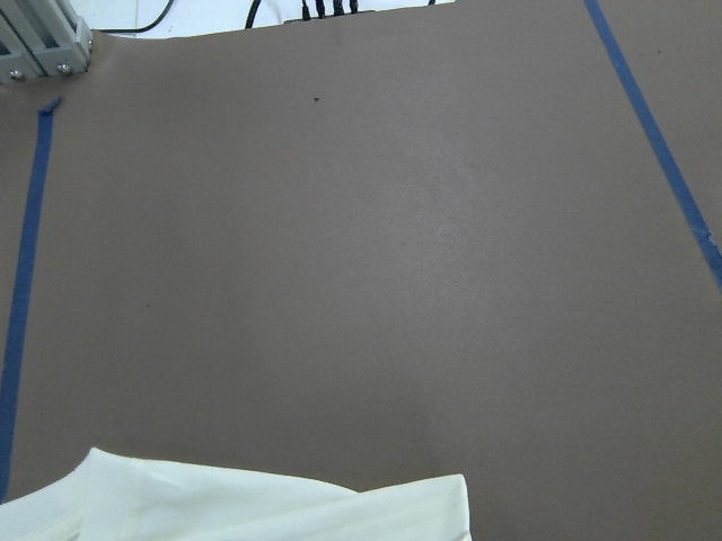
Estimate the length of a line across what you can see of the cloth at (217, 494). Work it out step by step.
Actual size ~ 21.2 cm
Edge pixels: (31, 494), (466, 494)
Apparent size = 466 - 31 = 435 px
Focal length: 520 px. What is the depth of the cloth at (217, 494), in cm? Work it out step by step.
Distance = focal length * actual size / apparent size = 520 * 21.2 / 435 = 25.3 cm
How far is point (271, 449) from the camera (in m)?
0.261
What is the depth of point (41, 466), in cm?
26.0
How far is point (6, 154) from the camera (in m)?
0.346
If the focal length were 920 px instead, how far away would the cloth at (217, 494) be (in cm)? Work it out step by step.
Distance = focal length * actual size / apparent size = 920 * 21.2 / 435 = 44.8 cm
